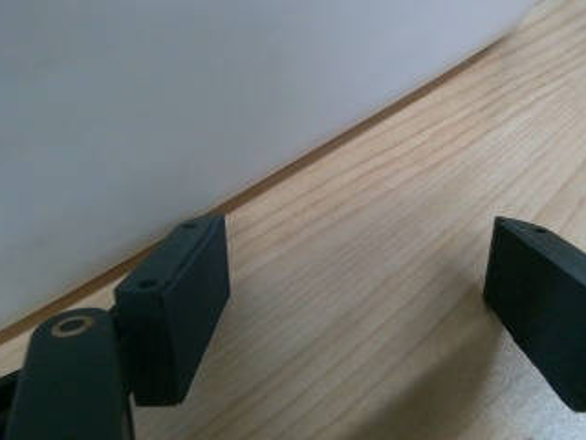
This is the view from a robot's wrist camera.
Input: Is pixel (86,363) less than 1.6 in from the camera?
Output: no
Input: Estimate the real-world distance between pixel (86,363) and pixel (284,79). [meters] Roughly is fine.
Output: A straight line from pixel (86,363) to pixel (284,79) would be 0.07 m long.
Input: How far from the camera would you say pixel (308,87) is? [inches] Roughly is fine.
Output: Seen from the camera, pixel (308,87) lies at a depth of 4 in.
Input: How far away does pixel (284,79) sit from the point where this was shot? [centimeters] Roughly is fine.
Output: Looking through the camera, pixel (284,79) is about 9 cm away.
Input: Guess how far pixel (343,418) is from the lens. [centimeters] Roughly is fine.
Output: From the lens, pixel (343,418) is about 9 cm away.
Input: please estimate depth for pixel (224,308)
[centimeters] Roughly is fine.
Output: From where the picture was taken, pixel (224,308) is about 11 cm away.
